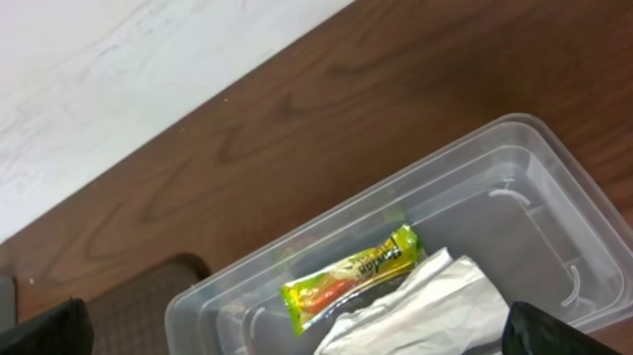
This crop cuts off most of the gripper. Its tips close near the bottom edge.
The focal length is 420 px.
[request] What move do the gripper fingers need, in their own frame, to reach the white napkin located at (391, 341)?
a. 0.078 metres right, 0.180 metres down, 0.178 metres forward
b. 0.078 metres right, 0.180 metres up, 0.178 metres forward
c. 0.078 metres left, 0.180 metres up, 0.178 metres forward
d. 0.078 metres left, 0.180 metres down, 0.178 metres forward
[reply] a
